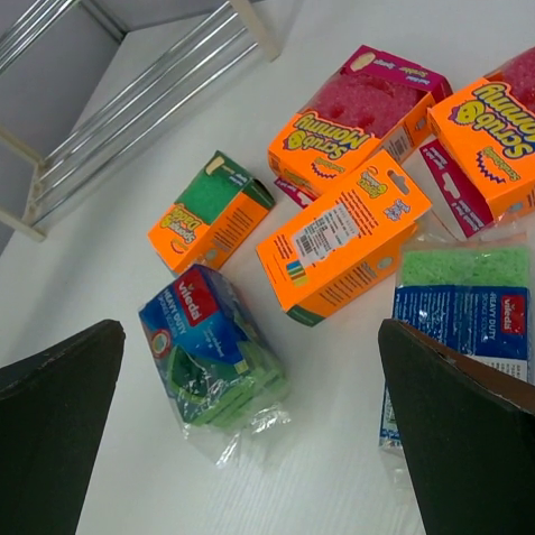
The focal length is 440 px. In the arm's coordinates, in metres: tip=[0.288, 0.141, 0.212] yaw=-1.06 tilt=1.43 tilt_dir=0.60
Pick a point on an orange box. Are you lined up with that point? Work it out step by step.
Orange box: pixel (523, 164)
Spot straight below the gripper: (403, 427)
Gap right in the picture: about 0.115 m
Gap up in the picture: about 0.145 m
Picture right, in the arm's axes = (cos(yaw), sin(yaw)) = (cos(-1.06), sin(-1.06)) = (0.489, -0.872)
Picture up, in the arm's axes = (-sin(yaw), cos(yaw)) = (0.872, 0.489)
Move = gap right * picture right + gap up * picture up = 0.115 * (0.489, -0.872) + 0.145 * (0.872, 0.489) = (0.183, -0.029) m
Target = tip + move = (0.288, 0.141) + (0.183, -0.029) = (0.471, 0.112) m
Length of the move = sqrt(0.183^2 + (-0.029)^2) = 0.185 m
Lined up (within 0.02 m)? 0.185 >= 0.02, so no
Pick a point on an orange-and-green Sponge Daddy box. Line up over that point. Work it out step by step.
Orange-and-green Sponge Daddy box: pixel (335, 249)
Spot straight below the gripper: (403, 427)
Gap right in the picture: about -0.018 m
Gap up in the picture: about 0.121 m
Picture right, in the arm's axes = (cos(yaw), sin(yaw)) = (cos(-1.06), sin(-1.06)) = (0.489, -0.872)
Picture up, in the arm's axes = (-sin(yaw), cos(yaw)) = (0.872, 0.489)
Move = gap right * picture right + gap up * picture up = -0.018 * (0.489, -0.872) + 0.121 * (0.872, 0.489) = (0.097, 0.075) m
Target = tip + move = (0.288, 0.141) + (0.097, 0.075) = (0.385, 0.216) m
Length of the move = sqrt(0.097^2 + 0.075^2) = 0.123 m
Lined up already (within 0.02 m)? 0.123 >= 0.02, so no
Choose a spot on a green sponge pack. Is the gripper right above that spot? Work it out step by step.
Green sponge pack: pixel (463, 294)
Spot straight below the gripper: (403, 427)
Gap right in the picture: about 0.061 m
Gap up in the picture: about 0.055 m
Picture right, in the arm's axes = (cos(yaw), sin(yaw)) = (cos(-1.06), sin(-1.06)) = (0.489, -0.872)
Picture up, in the arm's axes = (-sin(yaw), cos(yaw)) = (0.872, 0.489)
Move = gap right * picture right + gap up * picture up = 0.061 * (0.489, -0.872) + 0.055 * (0.872, 0.489) = (0.078, -0.026) m
Target = tip + move = (0.288, 0.141) + (0.078, -0.026) = (0.366, 0.115) m
Length of the move = sqrt(0.078^2 + (-0.026)^2) = 0.082 m
Lined up (within 0.02 m)? 0.082 >= 0.02, so no
